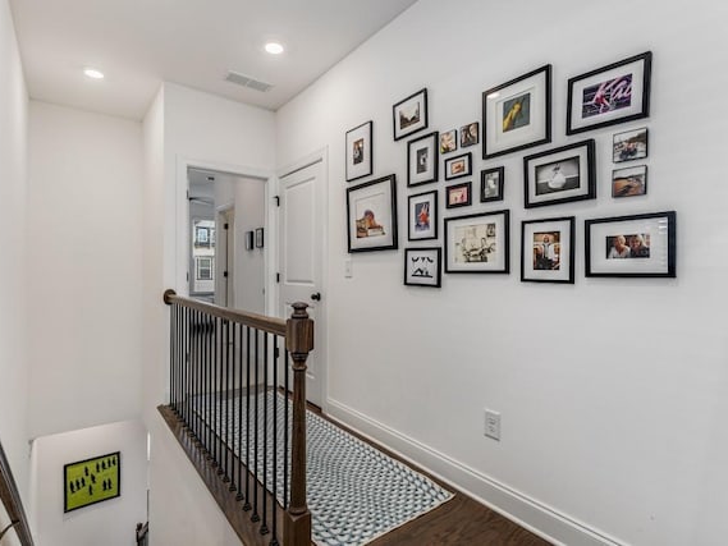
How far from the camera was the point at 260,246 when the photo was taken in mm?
4183

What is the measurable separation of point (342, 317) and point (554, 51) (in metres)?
2.02

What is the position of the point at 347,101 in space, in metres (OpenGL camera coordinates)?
(-0.13, 1.26, -2.91)

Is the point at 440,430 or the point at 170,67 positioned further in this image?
the point at 170,67

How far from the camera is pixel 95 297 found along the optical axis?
384 cm

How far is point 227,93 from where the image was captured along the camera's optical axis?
3.49m

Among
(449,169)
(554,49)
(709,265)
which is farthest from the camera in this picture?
(449,169)

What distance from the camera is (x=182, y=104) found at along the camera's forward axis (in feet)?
10.9

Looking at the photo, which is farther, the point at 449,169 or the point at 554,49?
the point at 449,169

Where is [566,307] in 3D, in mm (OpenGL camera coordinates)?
(835, -143, -1679)

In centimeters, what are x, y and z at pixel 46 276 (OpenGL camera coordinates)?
(-298, -4, -361)

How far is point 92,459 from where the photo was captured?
461cm

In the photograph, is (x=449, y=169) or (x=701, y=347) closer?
(x=701, y=347)

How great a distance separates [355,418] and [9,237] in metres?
2.61

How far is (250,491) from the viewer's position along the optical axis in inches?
75.1

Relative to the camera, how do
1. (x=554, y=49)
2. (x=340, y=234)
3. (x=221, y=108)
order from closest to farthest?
(x=554, y=49)
(x=340, y=234)
(x=221, y=108)

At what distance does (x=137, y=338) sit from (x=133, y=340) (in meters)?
0.04

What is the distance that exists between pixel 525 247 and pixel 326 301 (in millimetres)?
1682

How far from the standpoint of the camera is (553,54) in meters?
1.73

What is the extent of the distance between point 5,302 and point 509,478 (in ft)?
9.88

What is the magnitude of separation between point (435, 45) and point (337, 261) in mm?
1540

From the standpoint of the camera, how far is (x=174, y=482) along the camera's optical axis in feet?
9.08

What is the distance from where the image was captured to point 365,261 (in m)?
2.74
